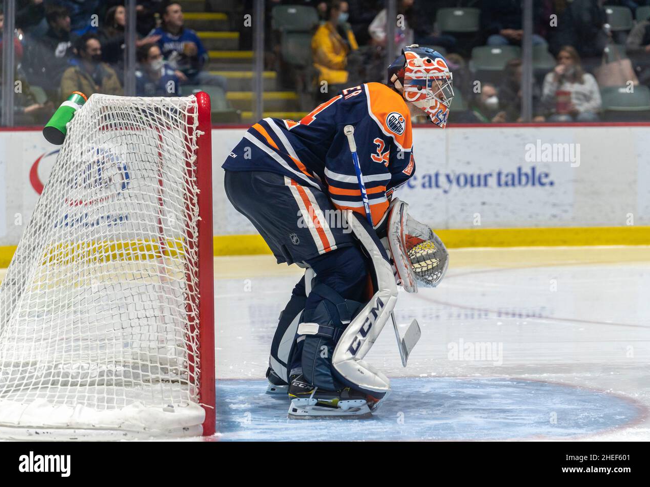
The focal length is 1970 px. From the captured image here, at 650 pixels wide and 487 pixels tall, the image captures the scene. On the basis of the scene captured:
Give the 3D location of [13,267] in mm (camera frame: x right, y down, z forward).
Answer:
(-1087, 84, 6855)

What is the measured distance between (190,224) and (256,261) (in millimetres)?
8600

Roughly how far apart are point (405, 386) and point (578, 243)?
28.8ft

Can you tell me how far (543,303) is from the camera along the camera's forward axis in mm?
11125

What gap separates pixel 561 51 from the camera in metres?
16.6

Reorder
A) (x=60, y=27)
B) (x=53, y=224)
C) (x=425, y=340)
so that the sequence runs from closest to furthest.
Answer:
(x=53, y=224) < (x=425, y=340) < (x=60, y=27)

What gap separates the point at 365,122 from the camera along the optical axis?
6367 mm

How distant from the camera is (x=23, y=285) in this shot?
22.6 feet

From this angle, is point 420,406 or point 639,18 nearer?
point 420,406

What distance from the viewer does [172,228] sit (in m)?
6.53

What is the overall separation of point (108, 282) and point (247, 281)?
5.77m

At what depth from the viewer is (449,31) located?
1666cm

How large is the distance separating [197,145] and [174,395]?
0.84 m

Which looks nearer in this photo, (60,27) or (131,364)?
(131,364)

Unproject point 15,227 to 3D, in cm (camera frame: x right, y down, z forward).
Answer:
(-222, -11, 1405)

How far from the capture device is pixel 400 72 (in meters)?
6.76

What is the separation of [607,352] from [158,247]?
96.4 inches

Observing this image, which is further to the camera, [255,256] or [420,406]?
[255,256]

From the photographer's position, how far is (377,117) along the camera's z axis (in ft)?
20.9

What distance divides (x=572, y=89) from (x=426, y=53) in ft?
32.6

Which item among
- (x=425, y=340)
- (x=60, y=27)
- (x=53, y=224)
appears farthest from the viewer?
(x=60, y=27)

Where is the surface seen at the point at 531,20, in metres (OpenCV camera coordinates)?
(1.72, -1.85, 16.33)

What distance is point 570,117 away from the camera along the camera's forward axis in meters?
16.3
